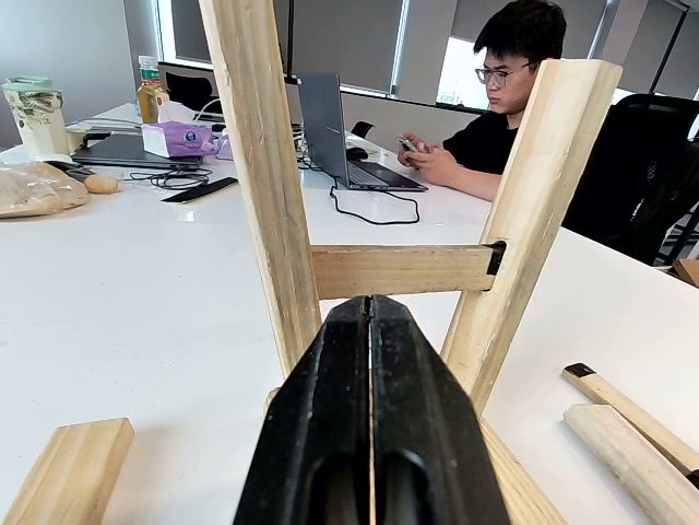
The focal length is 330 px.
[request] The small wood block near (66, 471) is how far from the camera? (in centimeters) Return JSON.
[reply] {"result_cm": 16.0}
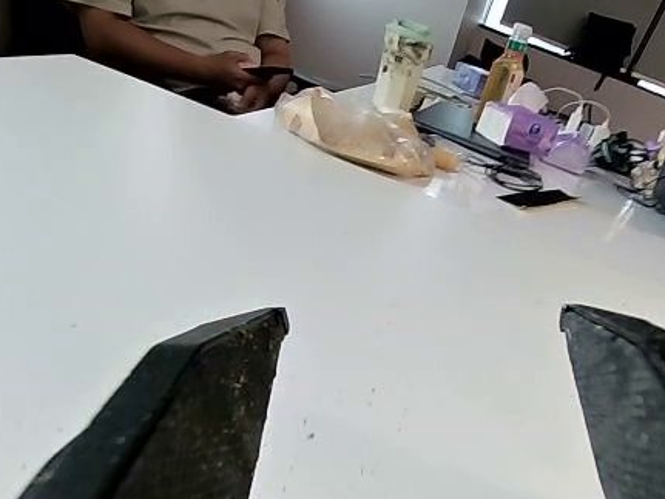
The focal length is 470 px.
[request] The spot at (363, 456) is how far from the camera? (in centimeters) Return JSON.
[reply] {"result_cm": 21.0}
